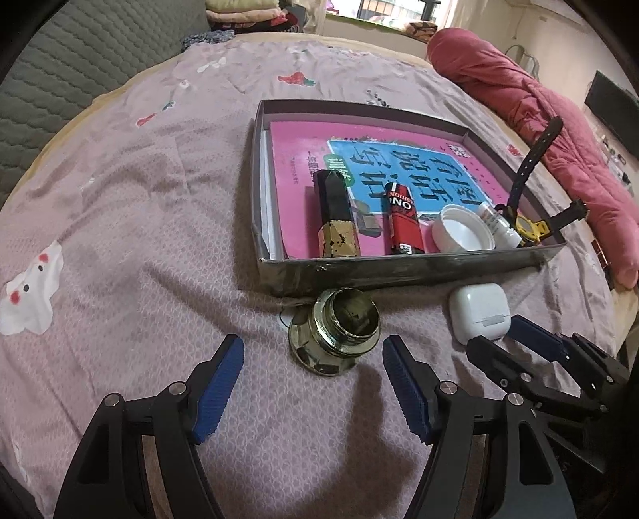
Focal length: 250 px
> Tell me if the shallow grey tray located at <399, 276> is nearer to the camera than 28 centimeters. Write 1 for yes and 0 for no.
1
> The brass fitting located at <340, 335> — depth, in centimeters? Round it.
10 centimeters
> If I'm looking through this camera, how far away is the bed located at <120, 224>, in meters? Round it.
0.14 meters
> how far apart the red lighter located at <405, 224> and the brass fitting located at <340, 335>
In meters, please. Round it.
0.09 meters
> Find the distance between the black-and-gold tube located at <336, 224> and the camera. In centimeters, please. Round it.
13 centimeters
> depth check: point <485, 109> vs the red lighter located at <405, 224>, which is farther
point <485, 109>
